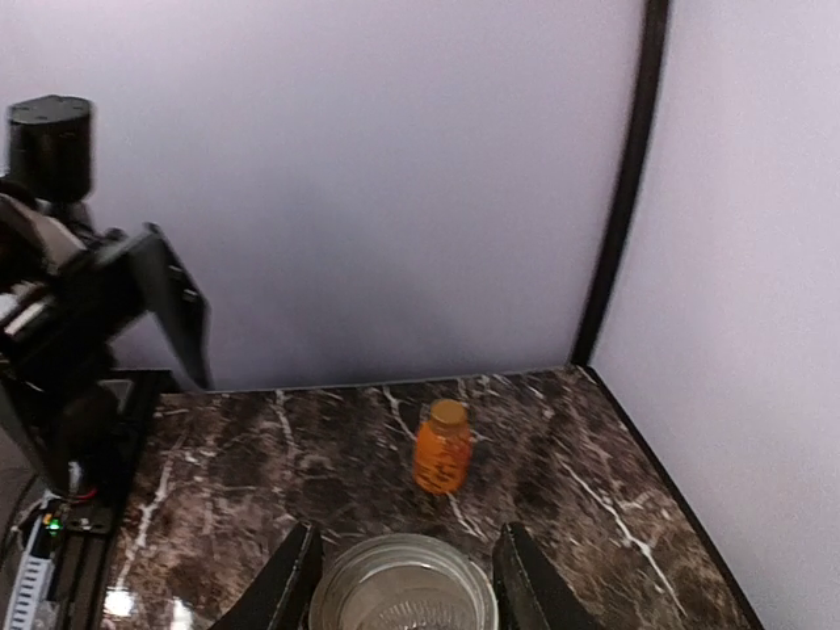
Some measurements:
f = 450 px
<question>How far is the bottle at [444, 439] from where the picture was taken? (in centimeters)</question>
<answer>About 47.2 cm from the camera.</answer>
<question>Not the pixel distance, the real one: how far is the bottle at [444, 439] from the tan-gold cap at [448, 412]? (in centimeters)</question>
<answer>My estimate is 2.9 cm.</answer>
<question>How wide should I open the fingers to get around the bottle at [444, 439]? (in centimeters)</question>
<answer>It measures about 6.1 cm.</answer>
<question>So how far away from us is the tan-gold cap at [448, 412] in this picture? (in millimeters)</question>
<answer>Depth: 474 mm.</answer>
